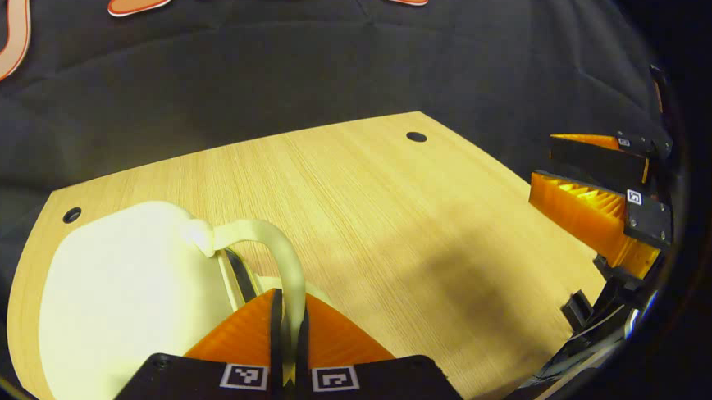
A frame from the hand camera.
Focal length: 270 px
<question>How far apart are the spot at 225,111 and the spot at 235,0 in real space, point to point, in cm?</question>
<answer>27.7 cm</answer>
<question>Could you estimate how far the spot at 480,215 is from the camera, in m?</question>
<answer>0.496 m from the camera.</answer>
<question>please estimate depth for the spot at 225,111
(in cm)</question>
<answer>Maybe 48.4 cm.</answer>
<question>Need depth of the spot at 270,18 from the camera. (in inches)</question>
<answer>About 14.6 in.</answer>
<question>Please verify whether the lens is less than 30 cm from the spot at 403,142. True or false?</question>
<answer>false</answer>
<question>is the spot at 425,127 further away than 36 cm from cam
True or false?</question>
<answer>true</answer>
